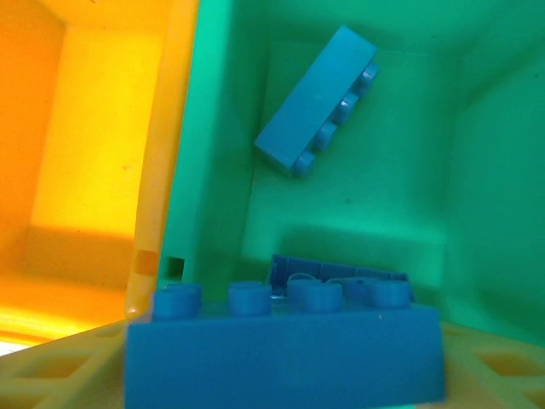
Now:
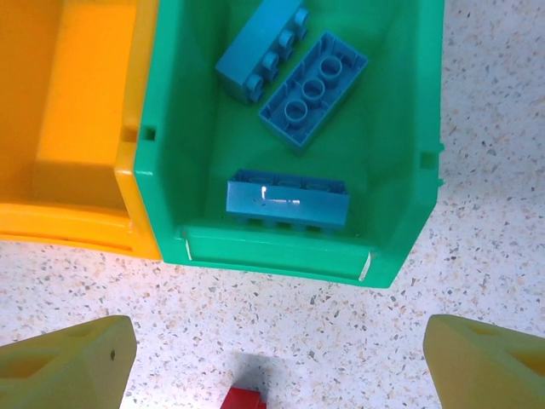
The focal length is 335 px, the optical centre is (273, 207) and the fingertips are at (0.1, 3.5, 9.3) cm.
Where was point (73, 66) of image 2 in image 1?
[77, 109]
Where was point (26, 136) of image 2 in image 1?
[19, 198]
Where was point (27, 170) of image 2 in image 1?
[20, 239]
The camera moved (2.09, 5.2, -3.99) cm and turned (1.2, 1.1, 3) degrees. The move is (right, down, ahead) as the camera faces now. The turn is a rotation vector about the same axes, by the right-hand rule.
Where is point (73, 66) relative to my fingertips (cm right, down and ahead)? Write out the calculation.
Same point in image 1: (77, 109)
Lens distortion: small
Corrected for the turn = (77, 109) rotated by (-1.2, -1.1, -3) degrees = (65, 126)
Parallax in y = 126 - 66 = 60 px
Pixels from centre = 126 - 207 = -81 px
Depth = (focal length × move down - pixels from centre × move ahead) / parallax = (335 × 5.2 - (-81) × (-3.99)) / 60 = (1742 - 323.19) / 60 = 1418.81 / 60 = 23.6 cm
Right of the camera ≈ -14.3 cm
Down from the camera ≈ -10.2 cm
From the fingertips = (right, down, depth) - fingertips = (-14.3, -10.2, 23.6) - (0.1, 3.5, 9.3) = (-14.4, -13.7, 14.3) cm
Would closing now pinch that exact spot? no
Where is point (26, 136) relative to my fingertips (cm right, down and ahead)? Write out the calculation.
Same point in image 1: (19, 198)
Lens distortion: small
Corrected for the turn = (19, 198) rotated by (-1.2, -1.1, -3) degrees = (9, 219)
Parallax in y = 219 - 136 = 83 px
Pixels from centre = 219 - 207 = 12 px
Depth = (focal length × move down - pixels from centre × move ahead) / parallax = (335 × 5.2 - 12 × (-3.99)) / 83 = (1742 - (-47.88)) / 83 = 1789.88 / 83 = 21.6 cm
Right of the camera ≈ -16.2 cm
Down from the camera ≈ -4.7 cm
From the fingertips = (right, down, depth) - fingertips = (-16.2, -4.7, 21.6) - (0.1, 3.5, 9.3) = (-16.3, -8.2, 12.3) cm
Would closing now pinch that exact spot? no
